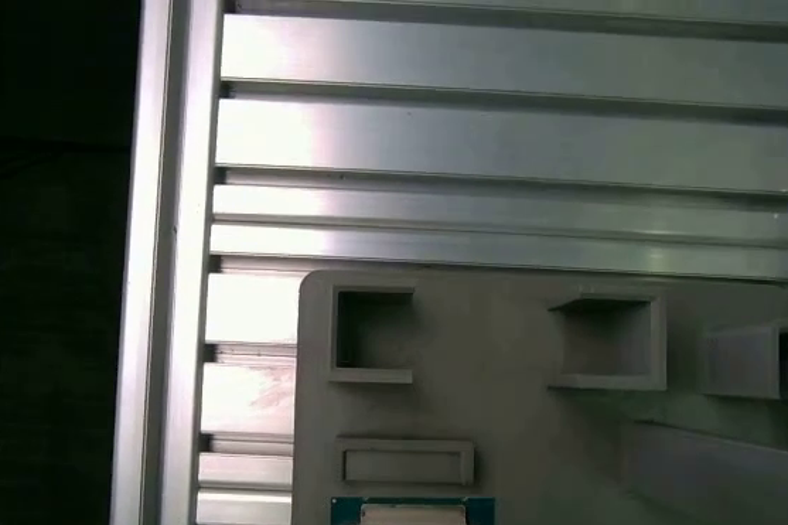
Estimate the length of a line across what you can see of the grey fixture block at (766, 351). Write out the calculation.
Physical size ≈ 2.8 cm
Opposite edges: (766, 323), (766, 398)
Size in pixels = 398 − 323 = 75 px
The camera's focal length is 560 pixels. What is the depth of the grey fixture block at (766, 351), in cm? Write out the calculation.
Depth = focal length × physical size ÷ size in pixels = 560 × 2.8 ÷ 75 = 20.9 cm
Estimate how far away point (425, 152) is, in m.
0.254
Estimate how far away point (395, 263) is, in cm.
25.3
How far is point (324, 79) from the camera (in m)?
0.255
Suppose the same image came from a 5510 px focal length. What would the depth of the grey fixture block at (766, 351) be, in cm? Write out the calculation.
Depth = focal length × physical size ÷ size in pixels = 5510 × 2.8 ÷ 75 = 205.7 cm
